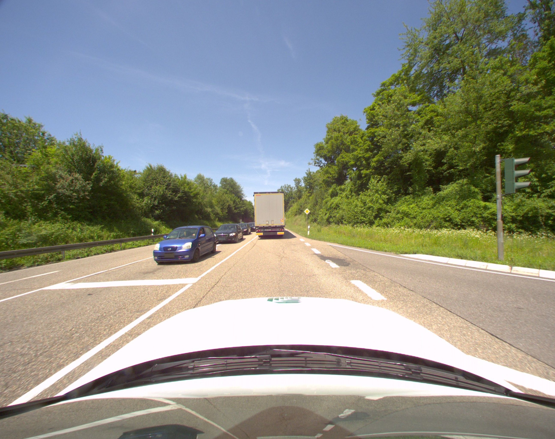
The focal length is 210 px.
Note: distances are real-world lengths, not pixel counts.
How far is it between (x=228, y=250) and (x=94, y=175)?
14.5 meters

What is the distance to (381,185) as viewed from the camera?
796 inches

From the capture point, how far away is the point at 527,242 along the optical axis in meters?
9.29

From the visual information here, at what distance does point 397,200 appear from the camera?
69.3 ft

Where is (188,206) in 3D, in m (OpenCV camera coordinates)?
(-14.20, -1.80, 31.83)

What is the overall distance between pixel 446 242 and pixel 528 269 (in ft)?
18.7

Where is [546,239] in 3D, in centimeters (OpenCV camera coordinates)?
(1354, 110, 1060)

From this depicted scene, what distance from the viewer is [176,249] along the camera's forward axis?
790cm

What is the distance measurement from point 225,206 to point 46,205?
147 feet

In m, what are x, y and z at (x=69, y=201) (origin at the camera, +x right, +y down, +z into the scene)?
(-15.83, -1.23, 15.54)

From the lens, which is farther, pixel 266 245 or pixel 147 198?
pixel 147 198

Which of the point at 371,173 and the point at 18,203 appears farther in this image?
the point at 371,173

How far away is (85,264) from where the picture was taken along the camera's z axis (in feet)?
29.7

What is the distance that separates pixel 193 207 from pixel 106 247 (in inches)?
774

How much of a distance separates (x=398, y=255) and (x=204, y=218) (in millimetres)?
40703

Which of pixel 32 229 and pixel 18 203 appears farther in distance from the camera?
pixel 18 203

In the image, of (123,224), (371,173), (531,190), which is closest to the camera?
(531,190)

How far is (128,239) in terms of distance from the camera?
1575 centimetres

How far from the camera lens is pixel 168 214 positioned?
2651 cm

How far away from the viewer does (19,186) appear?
42.3 ft

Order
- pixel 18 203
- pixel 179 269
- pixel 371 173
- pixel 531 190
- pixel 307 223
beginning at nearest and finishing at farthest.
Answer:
pixel 179 269 → pixel 18 203 → pixel 531 190 → pixel 371 173 → pixel 307 223

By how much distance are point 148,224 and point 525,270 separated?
1037 inches

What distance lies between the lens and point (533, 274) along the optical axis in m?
5.80
